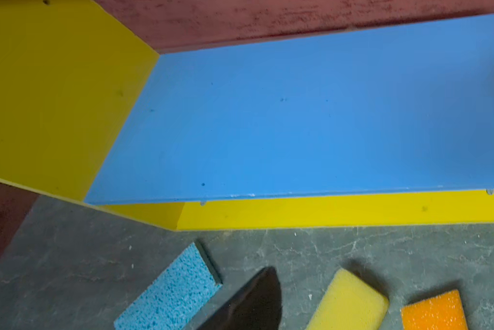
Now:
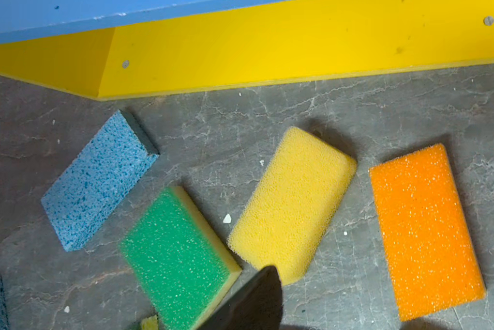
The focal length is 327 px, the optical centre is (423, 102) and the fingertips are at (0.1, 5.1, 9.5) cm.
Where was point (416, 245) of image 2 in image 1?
out of view
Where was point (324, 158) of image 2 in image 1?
[365, 297]
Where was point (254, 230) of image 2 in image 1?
out of view
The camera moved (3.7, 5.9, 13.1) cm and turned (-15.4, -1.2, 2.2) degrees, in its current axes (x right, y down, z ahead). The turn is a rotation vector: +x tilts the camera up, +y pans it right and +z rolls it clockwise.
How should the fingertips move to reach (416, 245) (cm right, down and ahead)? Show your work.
In image 1: out of view, so can't triangulate
Depth ≈ 26.4 cm
Right of the camera ≈ -0.6 cm
Down from the camera ≈ 10.8 cm
Offset = (right, down, depth) - fingertips = (-0.6, 10.8, 26.4) - (0.1, 5.1, 9.5) = (-0.7, 5.7, 16.9) cm
Between the fingers? no
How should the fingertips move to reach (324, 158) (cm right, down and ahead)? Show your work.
In image 1: (365, 297)
Lens distortion: small
Corrected for the turn = (365, 297) rotated by (15.4, 1.2, -2.2) degrees = (383, 193)
Shift in x = 383 - 324 = 59 px
Pixels from centre = 383 - 423 = -40 px
Depth = (focal length × move right - pixels from centre × move ahead) / shift = (327 × 3.7 - (-40) × 13.1) / 59 = (1209.9 - (-524)) / 59 = 1733.9 / 59 = 29.4 cm
Right of the camera ≈ -8.9 cm
Down from the camera ≈ 4.7 cm
Offset = (right, down, depth) - fingertips = (-8.9, 4.7, 29.4) - (0.1, 5.1, 9.5) = (-9.0, -0.4, 19.9) cm
Between the fingers? no
